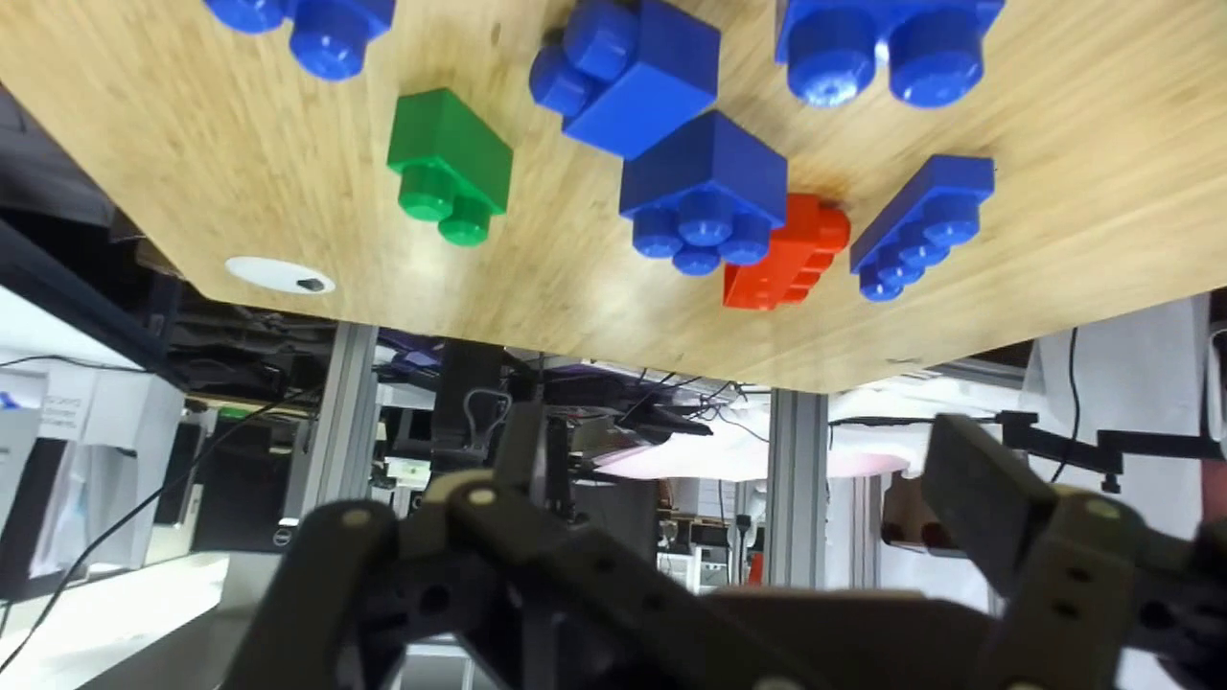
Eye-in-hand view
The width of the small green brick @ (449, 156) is 3 inches.
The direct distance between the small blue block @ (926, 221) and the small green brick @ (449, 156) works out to 9 inches.
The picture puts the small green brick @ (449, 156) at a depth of 13 inches.
